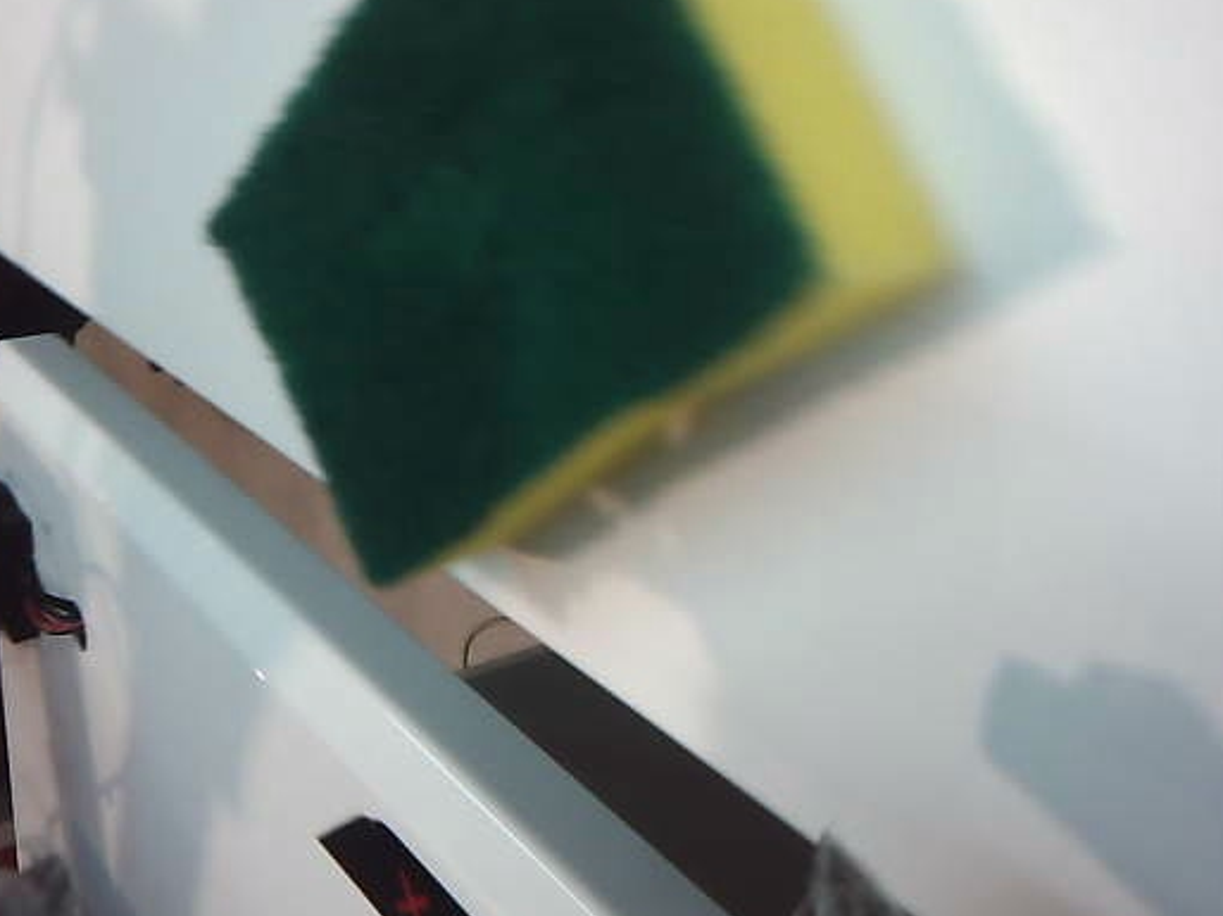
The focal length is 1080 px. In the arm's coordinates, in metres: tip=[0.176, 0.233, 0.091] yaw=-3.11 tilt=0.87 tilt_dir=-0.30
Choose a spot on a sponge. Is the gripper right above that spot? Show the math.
Sponge: at (579, 179)
Going straight down, the gripper lands at: (874, 636)
Gap right in the image ≈ -0.026 m
Gap up in the image ≈ 0.056 m
Image right, in the arm's axes = (cos(yaw), sin(yaw)) = (cos(-3.11), sin(-3.11)) = (-1.000, -0.032)
Image up, in the arm's axes = (-sin(yaw), cos(yaw)) = (0.032, -1.000)
Move = gap right * image right + gap up * image up = -0.026 * (-1.000, -0.032) + 0.056 * (0.032, -1.000) = (0.028, -0.055) m
Goal = tip + move = (0.176, 0.233) + (0.028, -0.055) = (0.204, 0.178) m
Length of the move = sqrt(0.028^2 + (-0.055)^2) = 0.062 m
Lined up (within 0.02 m)? 0.062 >= 0.02, so no
